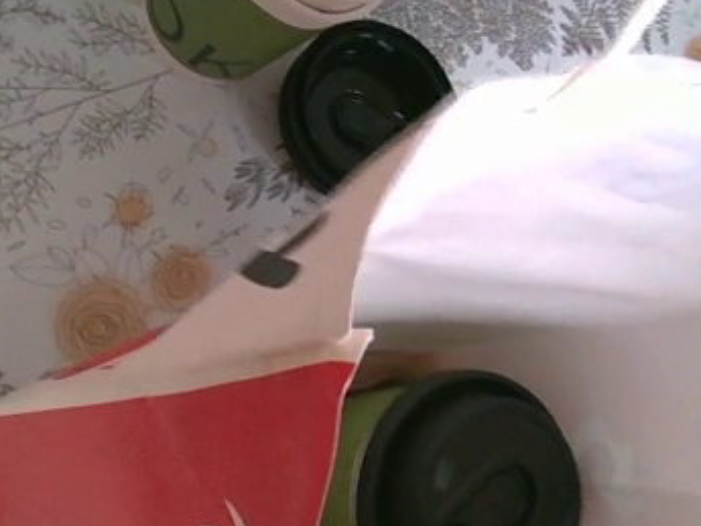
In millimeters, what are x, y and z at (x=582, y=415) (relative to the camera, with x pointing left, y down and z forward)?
(-80, 53, 281)

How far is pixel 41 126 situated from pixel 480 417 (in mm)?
217

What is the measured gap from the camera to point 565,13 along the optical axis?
0.52 metres

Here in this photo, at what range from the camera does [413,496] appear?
0.24 metres

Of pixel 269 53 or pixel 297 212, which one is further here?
pixel 297 212

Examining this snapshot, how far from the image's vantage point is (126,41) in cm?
35.8

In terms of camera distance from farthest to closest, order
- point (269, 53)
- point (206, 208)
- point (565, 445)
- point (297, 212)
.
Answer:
1. point (297, 212)
2. point (206, 208)
3. point (269, 53)
4. point (565, 445)

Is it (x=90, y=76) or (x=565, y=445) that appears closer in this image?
(x=565, y=445)

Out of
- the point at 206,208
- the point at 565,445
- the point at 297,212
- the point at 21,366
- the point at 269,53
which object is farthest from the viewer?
the point at 297,212

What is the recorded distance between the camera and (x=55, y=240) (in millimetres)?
326

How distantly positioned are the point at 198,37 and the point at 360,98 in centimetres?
10.0

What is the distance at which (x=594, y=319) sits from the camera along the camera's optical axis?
263 mm

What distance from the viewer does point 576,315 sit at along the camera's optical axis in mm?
261

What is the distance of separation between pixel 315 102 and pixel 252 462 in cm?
30.0

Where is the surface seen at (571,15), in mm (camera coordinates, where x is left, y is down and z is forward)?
(-139, -156, 522)

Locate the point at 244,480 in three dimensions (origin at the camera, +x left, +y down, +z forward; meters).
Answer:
(0.014, 0.030, 0.106)

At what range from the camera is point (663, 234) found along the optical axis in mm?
207

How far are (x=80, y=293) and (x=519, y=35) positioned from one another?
1.016 ft

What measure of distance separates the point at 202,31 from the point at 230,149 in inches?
2.71

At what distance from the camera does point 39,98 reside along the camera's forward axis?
33.2 centimetres

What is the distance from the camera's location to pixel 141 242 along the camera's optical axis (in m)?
0.35

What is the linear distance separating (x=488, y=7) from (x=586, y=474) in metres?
0.30
